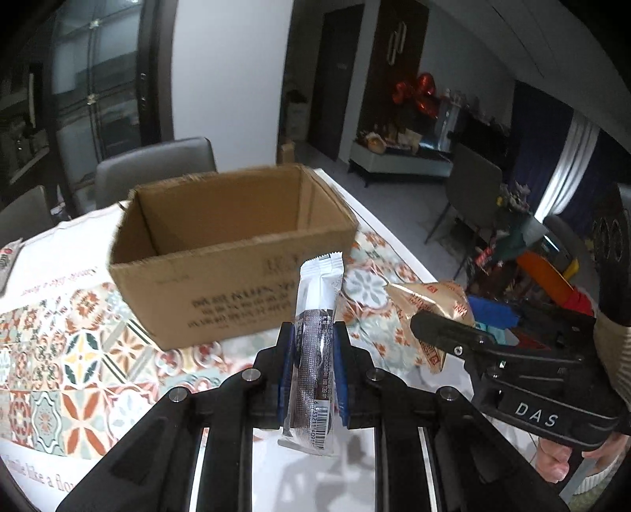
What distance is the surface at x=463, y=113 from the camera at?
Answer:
I'd estimate 240.4 centimeters.
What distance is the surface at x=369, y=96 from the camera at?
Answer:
I'd estimate 195.6 centimeters.
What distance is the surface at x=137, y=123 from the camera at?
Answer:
I'd estimate 91.3 centimeters.
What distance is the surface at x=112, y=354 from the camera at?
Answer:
I'd estimate 22.8 centimeters.
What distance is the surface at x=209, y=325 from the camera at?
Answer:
I'd estimate 24.1 centimeters.
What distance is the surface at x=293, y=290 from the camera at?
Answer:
I'd estimate 24.9 centimeters.
